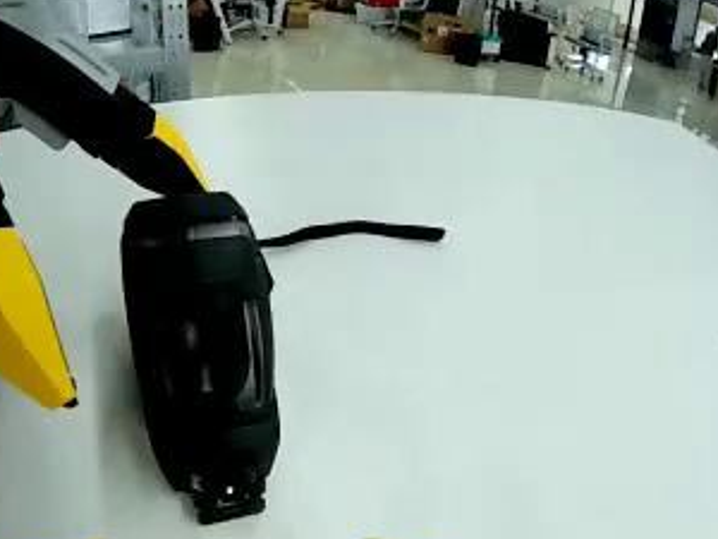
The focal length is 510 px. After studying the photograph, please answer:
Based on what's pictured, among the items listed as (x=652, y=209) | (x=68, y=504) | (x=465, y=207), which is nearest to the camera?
(x=68, y=504)

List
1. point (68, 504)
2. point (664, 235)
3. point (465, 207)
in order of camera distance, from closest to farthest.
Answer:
point (68, 504) → point (465, 207) → point (664, 235)

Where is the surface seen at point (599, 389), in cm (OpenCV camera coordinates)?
(12.3, 5.5, 22.9)

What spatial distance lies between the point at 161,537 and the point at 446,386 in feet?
0.433

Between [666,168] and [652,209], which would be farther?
[666,168]

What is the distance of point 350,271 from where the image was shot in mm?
273

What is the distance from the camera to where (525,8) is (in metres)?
4.841

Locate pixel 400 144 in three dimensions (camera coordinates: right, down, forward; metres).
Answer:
(0.039, -0.107, 0.429)

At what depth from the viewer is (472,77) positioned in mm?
3798

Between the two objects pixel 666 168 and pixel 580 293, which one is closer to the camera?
pixel 580 293

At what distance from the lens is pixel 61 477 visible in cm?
14.8

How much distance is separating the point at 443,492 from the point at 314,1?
569.8cm

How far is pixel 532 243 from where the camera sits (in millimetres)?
328

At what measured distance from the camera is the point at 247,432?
14.6cm

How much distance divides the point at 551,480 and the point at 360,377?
0.306 ft

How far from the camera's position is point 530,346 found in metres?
0.246

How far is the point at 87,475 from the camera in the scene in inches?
5.97

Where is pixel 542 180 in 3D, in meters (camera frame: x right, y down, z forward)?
(0.162, -0.078, 0.420)

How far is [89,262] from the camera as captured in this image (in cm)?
25.0

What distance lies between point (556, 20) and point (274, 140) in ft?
18.704

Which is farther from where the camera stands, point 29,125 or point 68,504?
point 29,125

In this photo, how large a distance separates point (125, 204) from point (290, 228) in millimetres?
110

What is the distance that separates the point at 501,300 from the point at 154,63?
82.6cm
